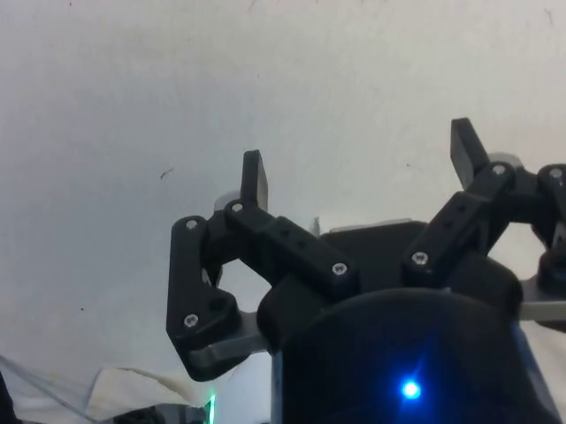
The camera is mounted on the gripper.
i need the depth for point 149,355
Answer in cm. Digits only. 66.7
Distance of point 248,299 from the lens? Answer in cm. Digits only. 61.0
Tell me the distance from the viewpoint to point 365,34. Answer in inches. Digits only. 17.0
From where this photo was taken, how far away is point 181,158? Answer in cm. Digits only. 49.6
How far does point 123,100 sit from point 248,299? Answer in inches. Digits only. 10.3
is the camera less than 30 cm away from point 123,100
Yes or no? no
